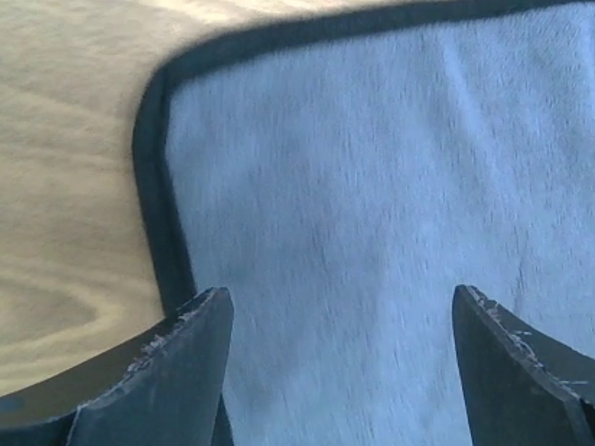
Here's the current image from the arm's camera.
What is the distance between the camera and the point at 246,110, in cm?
Roughly 17.8 centimeters.
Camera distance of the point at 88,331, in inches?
Roughly 6.3 inches.
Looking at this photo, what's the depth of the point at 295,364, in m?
Roughly 0.181 meters.
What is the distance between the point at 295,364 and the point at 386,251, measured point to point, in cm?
Roughly 5.0 centimeters.
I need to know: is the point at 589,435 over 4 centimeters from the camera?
Yes.
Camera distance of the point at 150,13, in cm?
Roughly 16.8 centimeters.
